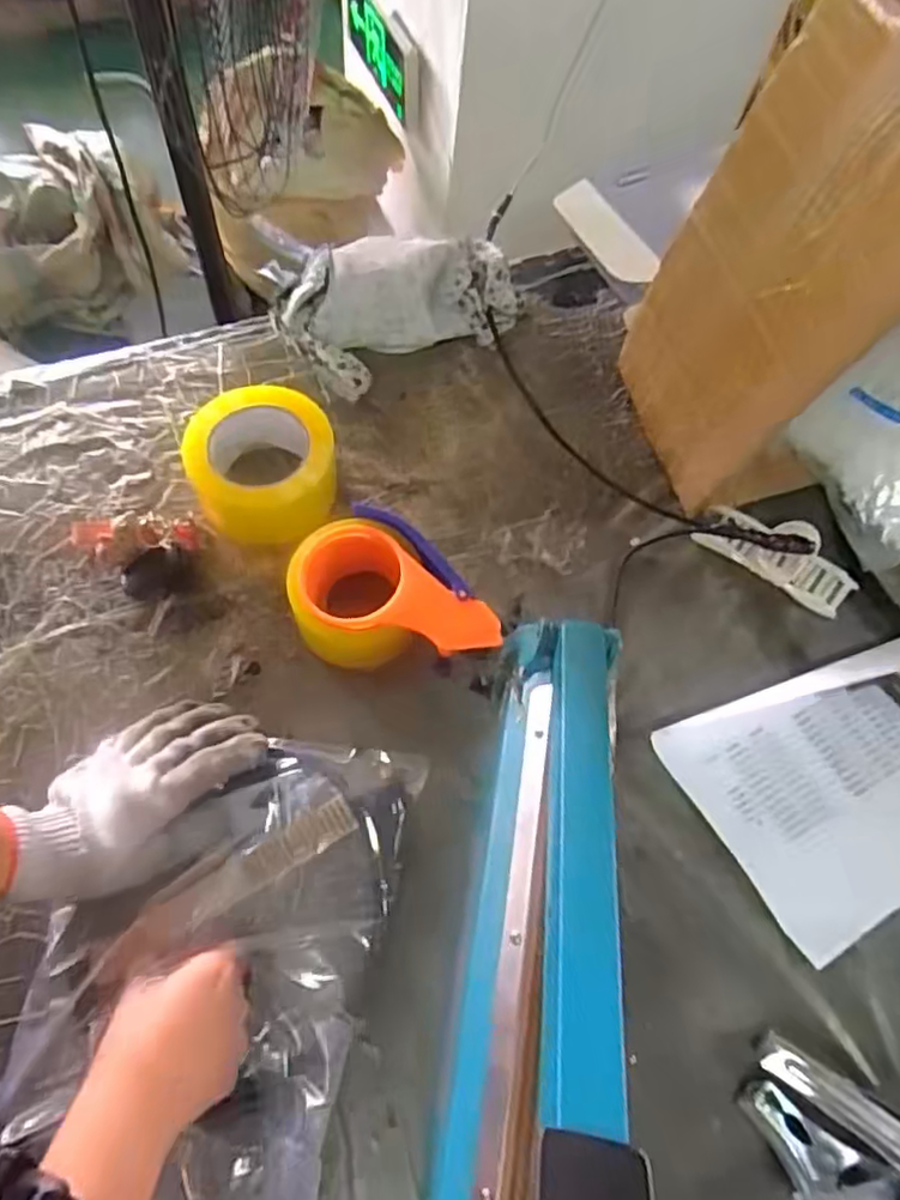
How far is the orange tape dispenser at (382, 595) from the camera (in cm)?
53.5
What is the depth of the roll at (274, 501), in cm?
58.4
